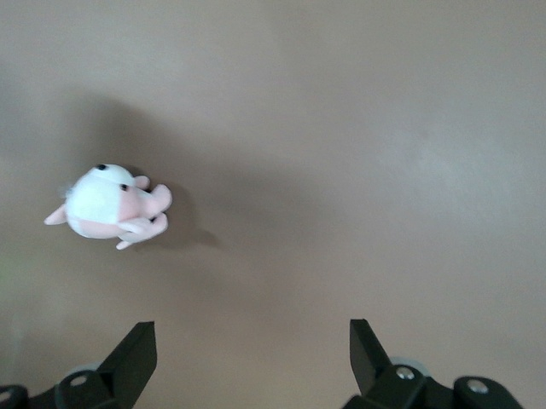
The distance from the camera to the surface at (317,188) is 55.4 cm.
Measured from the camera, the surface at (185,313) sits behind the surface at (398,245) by 10.1 cm.
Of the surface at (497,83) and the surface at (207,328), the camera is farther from the surface at (207,328).
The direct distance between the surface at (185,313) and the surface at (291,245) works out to 25.2 cm.
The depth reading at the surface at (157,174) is 61.3 cm.
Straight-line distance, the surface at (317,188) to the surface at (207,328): 34.1 cm.
